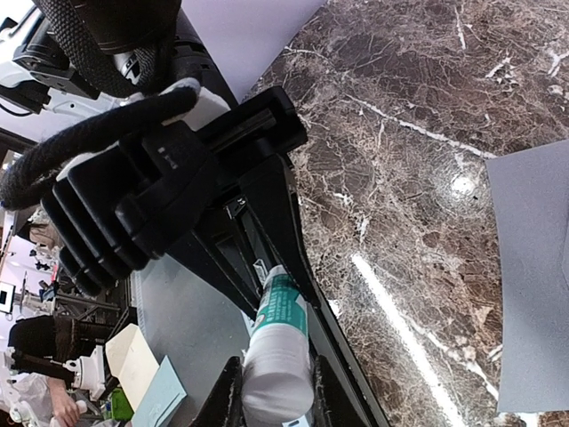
Judging by depth only, is pixel (146,61) nearer to the viewer than pixel (321,29)? True or false? Answer: true
is pixel (465,402) more distant from the lens than pixel (433,210)
True or false? Answer: false
Compare the depth of pixel (381,84) and pixel (286,54); which is closer to the camera? Answer: pixel (381,84)
How far does the camera sit from pixel (282,41)? A rough figure will do. Say it as you would aloud. Answer: fifty-eight centimetres
what is distance between pixel (433,210) and pixel (321,29)
A rough figure will do. Say it as you would aloud. Answer: forty-one centimetres
Between pixel (146,61) and pixel (282,41), how far is it? A rough figure will do. Say it as you would aloud. Answer: fifty-five centimetres
How far does pixel (465,402) sit from pixel (286,54)? A rough figure will do. Say it as you would aloud. Answer: sixty-one centimetres
